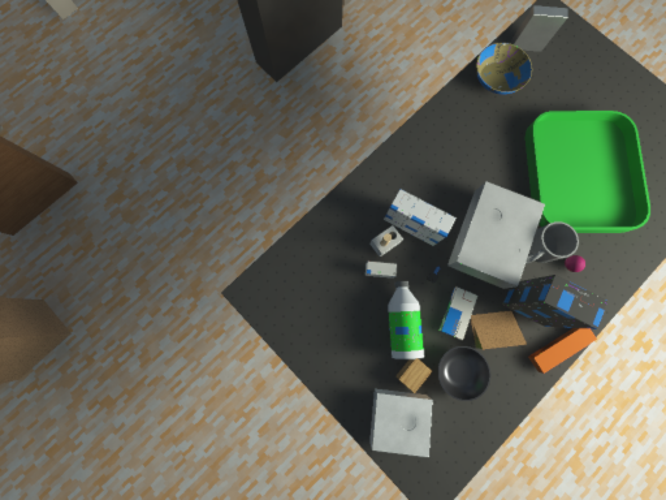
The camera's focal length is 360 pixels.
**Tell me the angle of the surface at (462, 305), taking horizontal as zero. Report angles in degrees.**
~0 deg.

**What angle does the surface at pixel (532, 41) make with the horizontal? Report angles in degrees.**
~90 deg.

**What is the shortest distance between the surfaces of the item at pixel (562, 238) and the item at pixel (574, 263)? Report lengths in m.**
~0.019 meters.

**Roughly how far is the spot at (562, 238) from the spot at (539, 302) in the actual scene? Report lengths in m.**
~0.237 meters.

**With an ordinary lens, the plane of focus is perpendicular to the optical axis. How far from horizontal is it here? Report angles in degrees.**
~10 deg.

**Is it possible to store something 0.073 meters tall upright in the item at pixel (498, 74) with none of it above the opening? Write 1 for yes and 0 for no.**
0

